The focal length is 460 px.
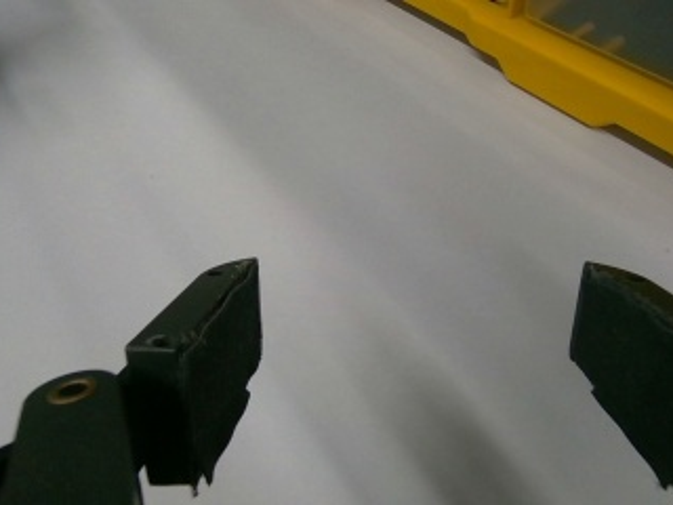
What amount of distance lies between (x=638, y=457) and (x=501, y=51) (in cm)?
17.8

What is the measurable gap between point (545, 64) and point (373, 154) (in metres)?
0.085

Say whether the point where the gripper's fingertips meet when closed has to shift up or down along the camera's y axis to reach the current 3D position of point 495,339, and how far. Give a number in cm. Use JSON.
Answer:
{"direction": "down", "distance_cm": 2.4}

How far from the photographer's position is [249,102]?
0.255m

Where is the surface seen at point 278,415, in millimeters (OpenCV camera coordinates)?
(-19, 55, 157)

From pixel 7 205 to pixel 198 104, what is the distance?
0.363ft

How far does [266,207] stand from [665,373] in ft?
0.556

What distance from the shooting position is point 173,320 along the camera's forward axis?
0.076 meters

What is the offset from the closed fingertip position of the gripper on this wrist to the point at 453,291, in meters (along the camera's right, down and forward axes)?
(0.026, 0.008, 0.056)

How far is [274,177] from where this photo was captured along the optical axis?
21.9cm

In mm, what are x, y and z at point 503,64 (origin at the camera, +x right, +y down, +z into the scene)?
(81, -91, 215)

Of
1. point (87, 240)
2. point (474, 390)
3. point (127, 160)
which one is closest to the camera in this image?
point (474, 390)

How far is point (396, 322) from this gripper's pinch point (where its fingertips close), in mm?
58

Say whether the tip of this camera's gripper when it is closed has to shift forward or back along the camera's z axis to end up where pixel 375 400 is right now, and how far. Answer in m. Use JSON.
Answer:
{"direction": "forward", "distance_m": 0.041}

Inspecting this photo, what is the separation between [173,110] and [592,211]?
0.729 ft

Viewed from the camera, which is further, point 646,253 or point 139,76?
point 139,76

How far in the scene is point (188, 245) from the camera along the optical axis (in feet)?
0.681

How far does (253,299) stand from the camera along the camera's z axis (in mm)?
95

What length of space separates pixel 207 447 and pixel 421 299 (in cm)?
10.9

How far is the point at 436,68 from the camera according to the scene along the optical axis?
23.8 cm

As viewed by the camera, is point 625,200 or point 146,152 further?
point 146,152

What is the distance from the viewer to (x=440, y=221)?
18.5 cm

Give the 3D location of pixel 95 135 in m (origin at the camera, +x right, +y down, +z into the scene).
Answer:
(-0.135, -0.066, 0.267)

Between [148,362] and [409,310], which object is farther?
[409,310]

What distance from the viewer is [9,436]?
0.175 m

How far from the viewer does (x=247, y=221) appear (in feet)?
0.680

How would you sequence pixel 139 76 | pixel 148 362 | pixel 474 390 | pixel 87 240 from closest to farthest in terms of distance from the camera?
pixel 148 362 → pixel 474 390 → pixel 87 240 → pixel 139 76
